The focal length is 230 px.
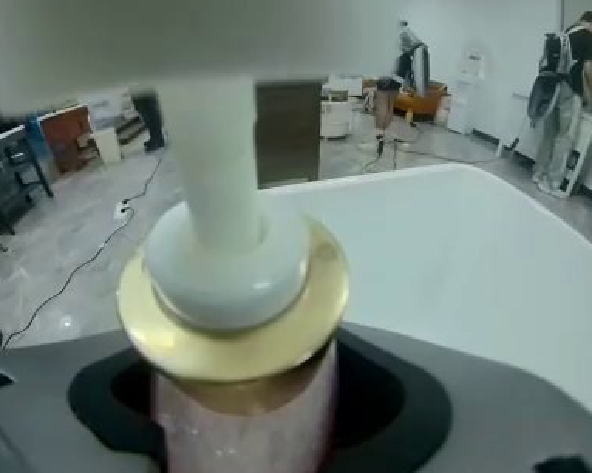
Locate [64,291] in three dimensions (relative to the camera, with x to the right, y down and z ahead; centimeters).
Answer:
(-121.1, 34.0, 89.3)

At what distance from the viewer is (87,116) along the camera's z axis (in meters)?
2.129

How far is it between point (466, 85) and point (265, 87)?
3.383m

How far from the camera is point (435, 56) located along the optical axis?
305.8 cm

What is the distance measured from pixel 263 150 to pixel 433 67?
159.86 inches

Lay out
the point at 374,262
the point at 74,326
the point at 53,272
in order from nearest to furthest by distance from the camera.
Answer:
the point at 374,262 → the point at 74,326 → the point at 53,272

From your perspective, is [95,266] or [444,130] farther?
[444,130]

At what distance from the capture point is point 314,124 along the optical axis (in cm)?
117.5

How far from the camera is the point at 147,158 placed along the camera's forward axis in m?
2.332

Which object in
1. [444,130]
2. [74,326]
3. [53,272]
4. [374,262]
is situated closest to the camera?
[374,262]

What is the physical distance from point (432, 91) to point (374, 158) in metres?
2.329

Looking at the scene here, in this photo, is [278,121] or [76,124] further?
[76,124]

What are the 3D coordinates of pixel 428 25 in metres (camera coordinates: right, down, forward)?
(2.426, -3.454, 2.836)

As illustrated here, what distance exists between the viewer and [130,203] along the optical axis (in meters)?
1.551

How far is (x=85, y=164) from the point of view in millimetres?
2311

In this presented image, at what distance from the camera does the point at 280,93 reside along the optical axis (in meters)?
1.037

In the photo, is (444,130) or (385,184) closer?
(385,184)

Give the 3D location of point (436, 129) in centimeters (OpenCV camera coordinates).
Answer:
(219.9, -156.5, 314.0)

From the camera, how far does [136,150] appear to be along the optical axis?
2.588m

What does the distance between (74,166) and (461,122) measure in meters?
5.499

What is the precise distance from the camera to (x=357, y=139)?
2582 millimetres

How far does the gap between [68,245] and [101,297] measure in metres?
0.676

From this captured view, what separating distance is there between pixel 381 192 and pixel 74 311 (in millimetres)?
1371
